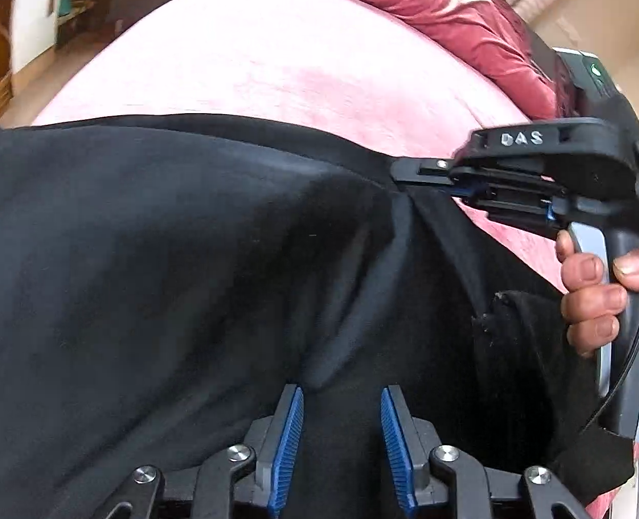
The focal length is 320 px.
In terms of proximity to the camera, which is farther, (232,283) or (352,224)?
(352,224)

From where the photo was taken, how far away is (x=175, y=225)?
11.2 cm

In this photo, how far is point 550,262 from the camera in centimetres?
28.7

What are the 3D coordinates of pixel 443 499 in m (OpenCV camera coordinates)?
(0.030, 0.057, 0.055)

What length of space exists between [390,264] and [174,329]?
4.20 inches

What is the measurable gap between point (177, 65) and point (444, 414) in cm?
31.4

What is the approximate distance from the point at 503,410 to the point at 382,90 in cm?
31.4

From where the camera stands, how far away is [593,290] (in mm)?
107

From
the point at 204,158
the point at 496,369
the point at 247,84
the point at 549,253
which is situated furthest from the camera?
the point at 549,253

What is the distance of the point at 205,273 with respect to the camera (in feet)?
0.37

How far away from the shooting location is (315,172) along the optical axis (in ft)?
0.49

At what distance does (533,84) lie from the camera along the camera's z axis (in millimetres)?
827

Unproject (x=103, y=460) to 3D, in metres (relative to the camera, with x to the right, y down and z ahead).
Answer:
(-0.077, 0.064, 0.072)

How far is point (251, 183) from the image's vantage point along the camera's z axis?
0.433 ft

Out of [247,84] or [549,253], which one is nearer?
[247,84]

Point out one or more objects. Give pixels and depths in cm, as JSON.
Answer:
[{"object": "pink bed", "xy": [266, 59], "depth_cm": 25.3}]

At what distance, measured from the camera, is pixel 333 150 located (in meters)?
0.18
